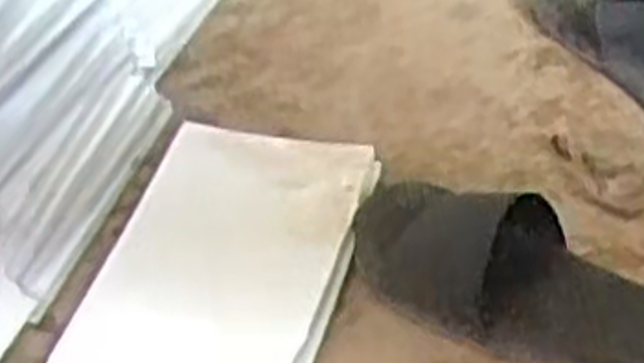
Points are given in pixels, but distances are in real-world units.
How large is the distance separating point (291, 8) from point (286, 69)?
0.11 m

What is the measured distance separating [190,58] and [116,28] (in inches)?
5.80

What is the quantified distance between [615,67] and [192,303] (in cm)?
47.0

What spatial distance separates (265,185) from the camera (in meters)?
0.92

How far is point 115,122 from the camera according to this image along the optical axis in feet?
3.37

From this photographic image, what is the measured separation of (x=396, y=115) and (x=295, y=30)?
19.0 centimetres

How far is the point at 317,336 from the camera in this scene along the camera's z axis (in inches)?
30.96

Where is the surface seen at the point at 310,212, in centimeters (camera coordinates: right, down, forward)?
(-0.9, 2.3, 89.8)

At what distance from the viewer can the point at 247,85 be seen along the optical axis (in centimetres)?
110.8

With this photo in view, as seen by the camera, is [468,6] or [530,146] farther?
[468,6]

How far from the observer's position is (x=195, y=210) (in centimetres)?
88.3

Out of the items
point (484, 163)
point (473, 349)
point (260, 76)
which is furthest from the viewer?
point (260, 76)

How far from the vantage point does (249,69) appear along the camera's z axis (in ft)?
3.70

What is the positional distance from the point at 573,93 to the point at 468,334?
1.150ft

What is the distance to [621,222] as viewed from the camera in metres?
0.91

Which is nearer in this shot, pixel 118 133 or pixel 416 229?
pixel 416 229

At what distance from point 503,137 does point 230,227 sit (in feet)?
0.87

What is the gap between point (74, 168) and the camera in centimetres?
100.6

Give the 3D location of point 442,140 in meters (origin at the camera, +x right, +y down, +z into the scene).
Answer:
(0.100, -0.033, 1.004)

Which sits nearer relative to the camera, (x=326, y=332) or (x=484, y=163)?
(x=326, y=332)

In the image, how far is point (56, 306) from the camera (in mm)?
889

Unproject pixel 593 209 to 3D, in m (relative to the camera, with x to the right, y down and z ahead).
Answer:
(0.206, 0.021, 0.917)

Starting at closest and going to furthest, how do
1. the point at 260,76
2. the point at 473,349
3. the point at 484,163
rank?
the point at 473,349 < the point at 484,163 < the point at 260,76
